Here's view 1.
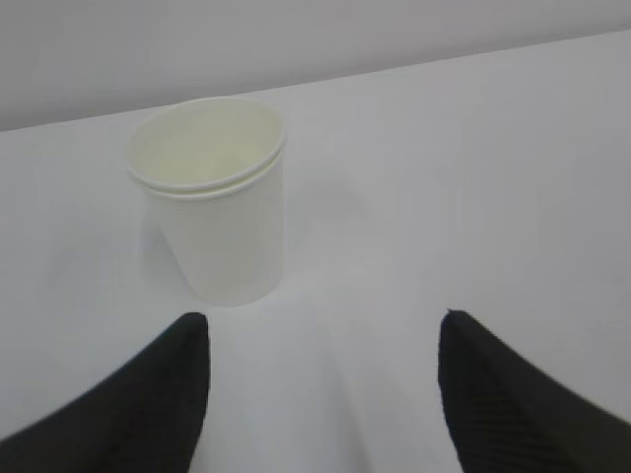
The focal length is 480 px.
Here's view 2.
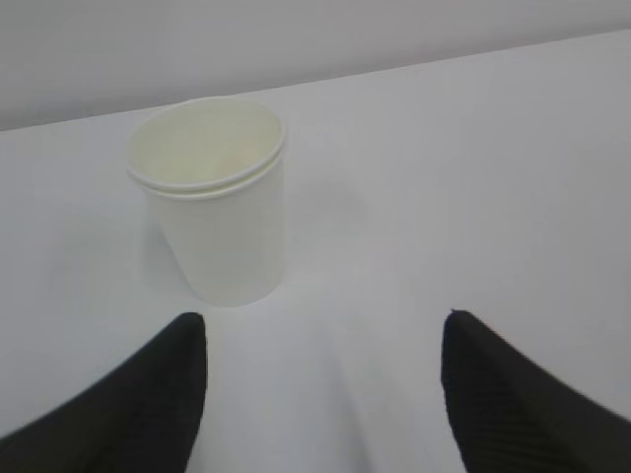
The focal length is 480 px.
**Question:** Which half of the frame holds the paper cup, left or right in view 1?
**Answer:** Left

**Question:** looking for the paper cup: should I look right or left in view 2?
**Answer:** Left

